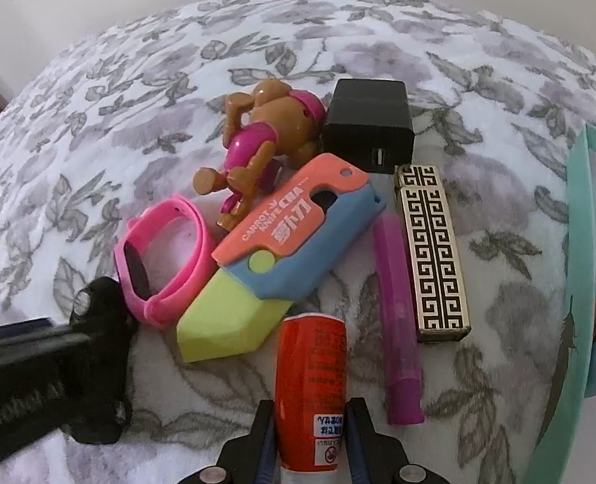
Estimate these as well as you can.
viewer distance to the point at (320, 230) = 5 in
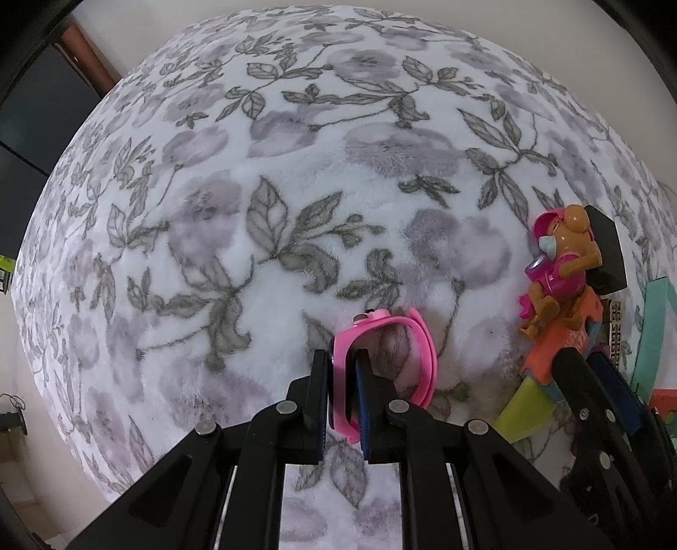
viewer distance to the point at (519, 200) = 5 in
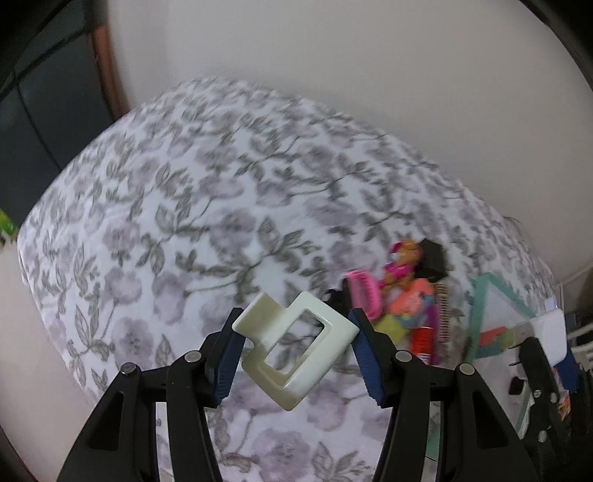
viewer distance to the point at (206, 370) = 3 in
